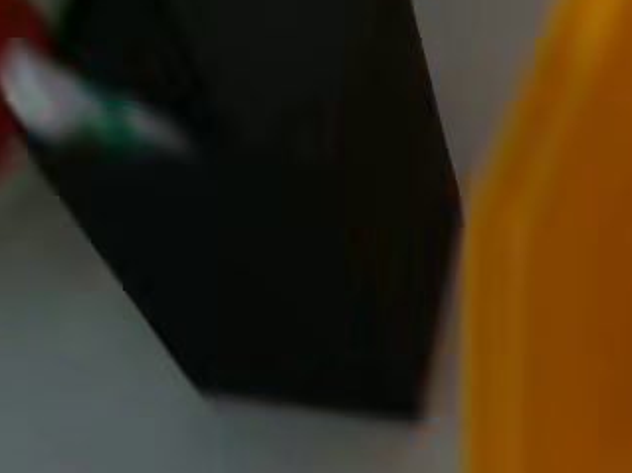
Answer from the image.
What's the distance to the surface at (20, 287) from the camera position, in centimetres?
Somewhere near 36.8 centimetres.

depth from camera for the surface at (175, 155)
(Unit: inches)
Estimated at 10.2 inches.

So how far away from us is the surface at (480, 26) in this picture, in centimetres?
Close to 38.4 centimetres.

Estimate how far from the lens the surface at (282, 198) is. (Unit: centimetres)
Around 26.2 centimetres.

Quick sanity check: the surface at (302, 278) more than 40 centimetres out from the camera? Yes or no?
No

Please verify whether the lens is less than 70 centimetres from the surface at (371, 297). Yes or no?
Yes

